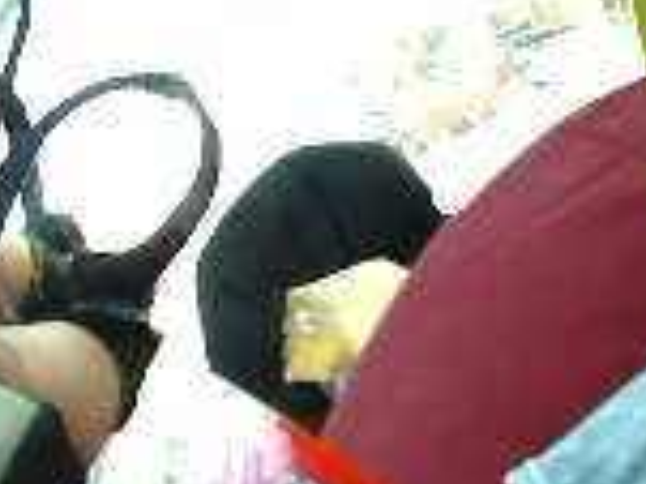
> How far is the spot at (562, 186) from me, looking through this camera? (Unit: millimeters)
208 mm
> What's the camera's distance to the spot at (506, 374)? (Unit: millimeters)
139 mm
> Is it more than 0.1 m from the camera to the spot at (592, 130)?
Yes
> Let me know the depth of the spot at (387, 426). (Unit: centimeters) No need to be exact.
18 cm
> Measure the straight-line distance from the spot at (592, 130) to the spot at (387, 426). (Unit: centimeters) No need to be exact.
28 cm
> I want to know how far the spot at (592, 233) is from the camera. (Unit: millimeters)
156 mm
